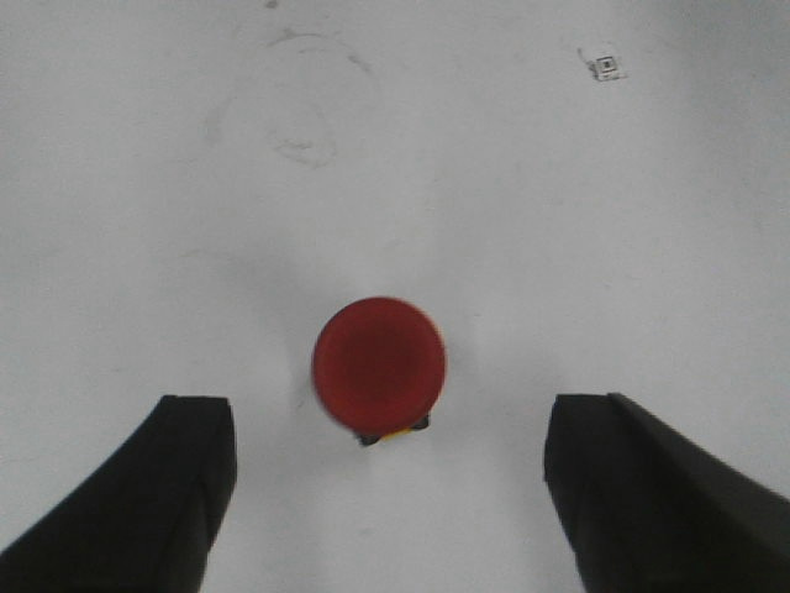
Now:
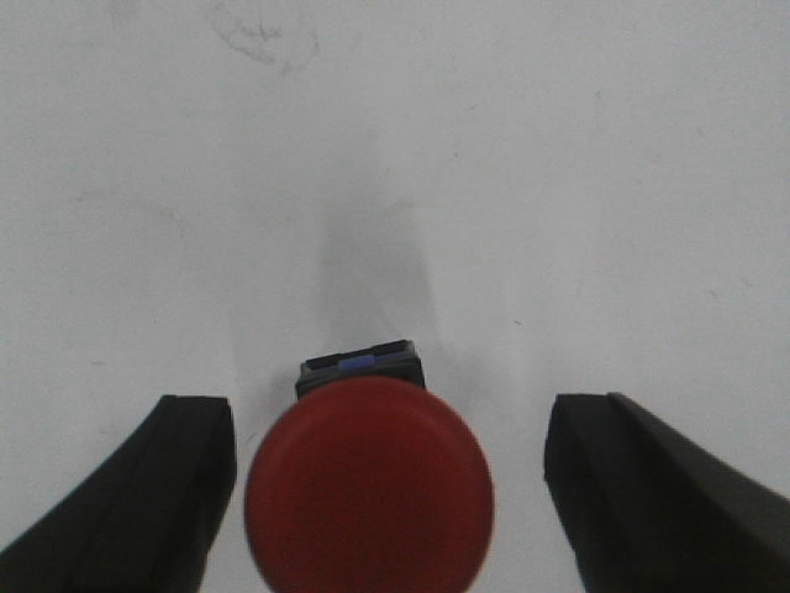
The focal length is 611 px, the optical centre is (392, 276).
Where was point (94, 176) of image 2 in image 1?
[196, 237]
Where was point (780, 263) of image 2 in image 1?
[654, 264]
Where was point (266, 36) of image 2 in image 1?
[302, 147]
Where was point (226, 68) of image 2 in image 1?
[278, 167]
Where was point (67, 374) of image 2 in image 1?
[179, 365]
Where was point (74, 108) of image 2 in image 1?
[184, 197]
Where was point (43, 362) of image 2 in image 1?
[163, 357]
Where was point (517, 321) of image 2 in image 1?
[479, 314]
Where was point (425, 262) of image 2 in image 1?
[413, 279]
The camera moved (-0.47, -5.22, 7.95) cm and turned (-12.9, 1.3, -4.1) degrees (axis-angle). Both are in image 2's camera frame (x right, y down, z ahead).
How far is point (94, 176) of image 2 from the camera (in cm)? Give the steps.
Same point in image 1: (196, 237)
Lens distortion: small
With the camera's turn undone = (196, 237) rotated by (12.9, -1.3, 4.1) degrees = (180, 78)
Disparity in y = 78 - 176 = -98 px
Pixels from centre = 78 - 276 = -198 px
Depth = (focal length · move down - pixels from centre · move ahead) / disparity = (611 · (-5.22) - (-198) · 7.95) / (-98) = (-3189.42 - (-1574.1)) / (-98) = -1615.32 / (-98) = 16.5 cm
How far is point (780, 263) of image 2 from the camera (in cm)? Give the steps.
Same point in image 1: (654, 264)
Lens distortion: small
With the camera's turn undone = (654, 264) rotated by (12.9, -1.3, 4.1) degrees = (650, 143)
Disparity in x = 650 - 780 = -130 px
Pixels from centre = 650 - 392 = 258 px
Depth = (focal length · move right - pixels from centre · move ahead) / disparity = (611 · (-0.47) - 258 · 7.95) / (-130) = (-287.17 - 2051.1) / (-130) = -2338.27 / (-130) = 18.0 cm
